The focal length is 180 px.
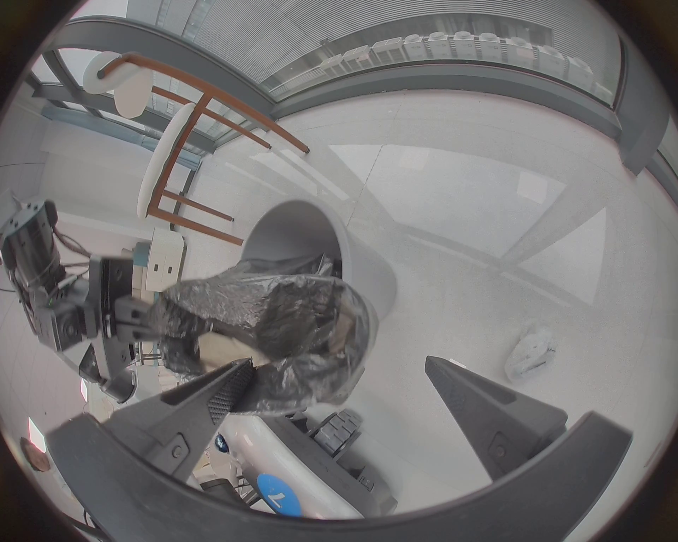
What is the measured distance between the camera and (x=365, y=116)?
47.2cm

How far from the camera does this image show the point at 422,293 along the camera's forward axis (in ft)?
1.121

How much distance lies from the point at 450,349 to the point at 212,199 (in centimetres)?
162.3

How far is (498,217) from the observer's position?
10.57 inches

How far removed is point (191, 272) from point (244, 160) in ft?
3.317

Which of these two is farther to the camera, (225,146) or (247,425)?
(225,146)

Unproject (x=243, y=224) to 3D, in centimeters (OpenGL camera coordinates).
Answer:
(-43.6, 22.7, -78.9)

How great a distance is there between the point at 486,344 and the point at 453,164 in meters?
0.373

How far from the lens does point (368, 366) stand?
38.2cm

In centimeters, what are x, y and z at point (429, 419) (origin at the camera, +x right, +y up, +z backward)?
(19.0, -29.9, -28.7)

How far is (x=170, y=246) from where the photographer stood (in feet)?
4.529

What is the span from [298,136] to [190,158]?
243.1 centimetres

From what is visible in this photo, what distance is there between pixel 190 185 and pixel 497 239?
3257 mm

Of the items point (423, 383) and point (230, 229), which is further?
point (230, 229)

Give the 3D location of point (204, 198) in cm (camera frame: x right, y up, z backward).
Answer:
(-116.1, 65.8, -133.7)

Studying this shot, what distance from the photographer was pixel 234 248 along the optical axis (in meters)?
0.823

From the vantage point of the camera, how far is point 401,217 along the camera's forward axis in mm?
384

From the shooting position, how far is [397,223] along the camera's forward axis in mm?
388

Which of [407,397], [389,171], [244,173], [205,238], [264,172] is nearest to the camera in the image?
[407,397]

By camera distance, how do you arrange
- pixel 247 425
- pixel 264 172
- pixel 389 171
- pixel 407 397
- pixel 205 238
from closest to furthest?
pixel 247 425 < pixel 407 397 < pixel 389 171 < pixel 264 172 < pixel 205 238

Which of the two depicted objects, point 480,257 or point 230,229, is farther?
point 230,229

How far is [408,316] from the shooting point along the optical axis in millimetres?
352

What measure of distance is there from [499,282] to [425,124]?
0.418 meters
